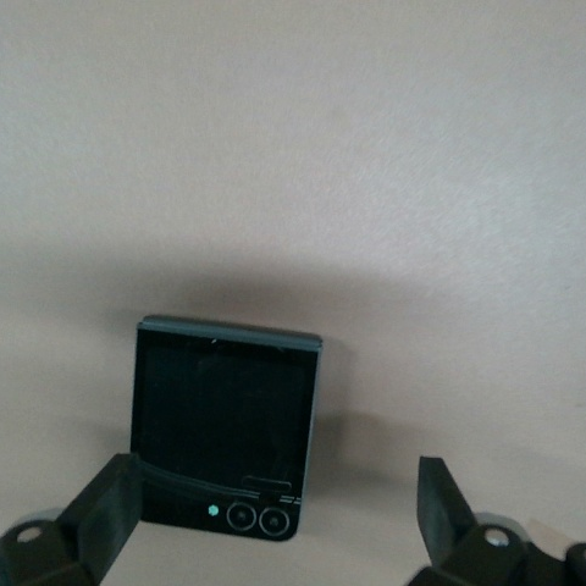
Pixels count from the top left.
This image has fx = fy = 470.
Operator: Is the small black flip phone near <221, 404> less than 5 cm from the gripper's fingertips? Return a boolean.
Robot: true
